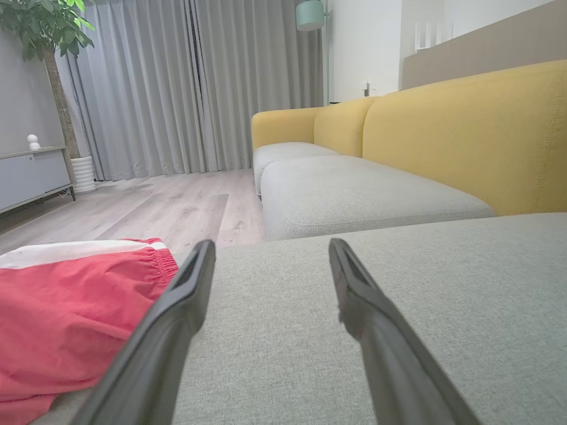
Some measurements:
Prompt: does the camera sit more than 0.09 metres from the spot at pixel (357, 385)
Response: yes

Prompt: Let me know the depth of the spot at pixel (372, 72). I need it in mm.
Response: The depth is 2241 millimetres.

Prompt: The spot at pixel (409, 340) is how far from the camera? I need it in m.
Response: About 0.065 metres.

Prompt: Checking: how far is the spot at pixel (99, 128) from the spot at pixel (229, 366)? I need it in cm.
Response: It's about 407.5 centimetres.

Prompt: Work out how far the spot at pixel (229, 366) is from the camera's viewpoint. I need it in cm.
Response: Roughly 23.6 centimetres.

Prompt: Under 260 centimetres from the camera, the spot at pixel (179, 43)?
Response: no

